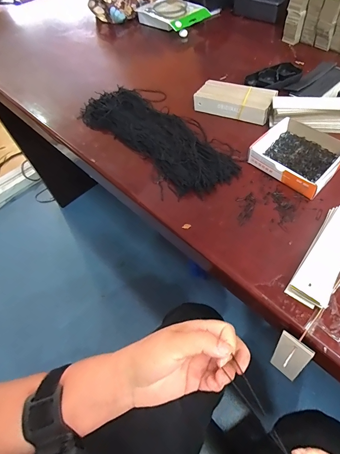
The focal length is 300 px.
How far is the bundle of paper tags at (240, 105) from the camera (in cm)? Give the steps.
Opposite edges: (193, 95), (269, 108)
Real size ≈ 13.7 cm
Apparent size = √((269 - 193)² + (108 - 95)²) = 77 px
Distance from the camera = focal length × real size / apparent size = 300 × 13.7 / 77 = 53.4 cm
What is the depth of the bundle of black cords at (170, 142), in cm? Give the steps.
Opposite edges: (103, 92), (222, 184)
Real size ≈ 24.5 cm
Apparent size = √((222 - 103)² + (184 - 92)²) = 150 px
Distance from the camera = focal length × real size / apparent size = 300 × 24.5 / 150 = 49.0 cm
